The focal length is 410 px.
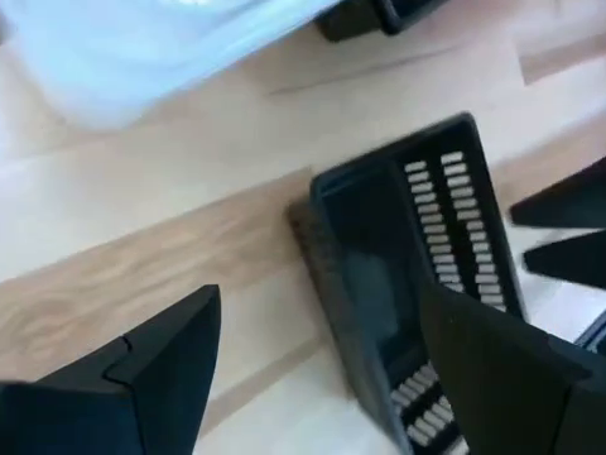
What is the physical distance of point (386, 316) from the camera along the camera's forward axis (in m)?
0.26

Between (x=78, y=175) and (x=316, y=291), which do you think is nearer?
(x=78, y=175)

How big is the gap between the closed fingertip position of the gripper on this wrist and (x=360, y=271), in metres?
0.14

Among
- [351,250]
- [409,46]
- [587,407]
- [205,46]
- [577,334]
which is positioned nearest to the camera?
[587,407]

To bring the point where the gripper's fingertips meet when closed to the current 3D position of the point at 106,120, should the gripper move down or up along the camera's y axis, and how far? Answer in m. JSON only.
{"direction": "up", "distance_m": 0.068}

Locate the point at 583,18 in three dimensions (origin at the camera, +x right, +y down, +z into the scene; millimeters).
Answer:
(265, -198, 399)

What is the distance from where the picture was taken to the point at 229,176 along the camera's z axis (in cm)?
20.7

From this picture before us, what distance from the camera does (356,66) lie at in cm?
25.2

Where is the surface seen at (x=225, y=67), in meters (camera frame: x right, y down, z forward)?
(-0.040, -0.081, 0.207)

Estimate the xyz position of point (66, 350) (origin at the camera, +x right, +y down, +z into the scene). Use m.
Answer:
(-0.101, 0.052, 0.167)

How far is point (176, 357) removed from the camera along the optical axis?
2.86 inches

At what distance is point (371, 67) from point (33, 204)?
20.3 centimetres

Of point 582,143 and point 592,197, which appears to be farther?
point 582,143

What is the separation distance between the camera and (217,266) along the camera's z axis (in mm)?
203

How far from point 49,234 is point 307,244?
0.13 metres

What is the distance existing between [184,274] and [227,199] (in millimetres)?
43

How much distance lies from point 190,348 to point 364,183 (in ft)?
0.61

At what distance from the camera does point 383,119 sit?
0.863ft

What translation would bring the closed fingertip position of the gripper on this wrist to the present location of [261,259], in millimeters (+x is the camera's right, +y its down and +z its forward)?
(-27, -3, 106)

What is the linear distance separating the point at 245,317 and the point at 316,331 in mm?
45

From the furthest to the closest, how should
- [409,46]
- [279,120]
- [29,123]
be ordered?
1. [409,46]
2. [279,120]
3. [29,123]

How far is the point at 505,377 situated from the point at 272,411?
0.17m

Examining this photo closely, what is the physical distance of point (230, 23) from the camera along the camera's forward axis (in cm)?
20.9

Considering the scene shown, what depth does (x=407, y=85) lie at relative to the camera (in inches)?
10.83

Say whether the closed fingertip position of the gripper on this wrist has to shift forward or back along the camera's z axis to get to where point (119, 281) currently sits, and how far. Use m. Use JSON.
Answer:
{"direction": "forward", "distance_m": 0.069}

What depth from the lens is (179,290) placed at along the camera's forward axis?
19.3 cm

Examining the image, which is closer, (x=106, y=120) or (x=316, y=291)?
(x=106, y=120)
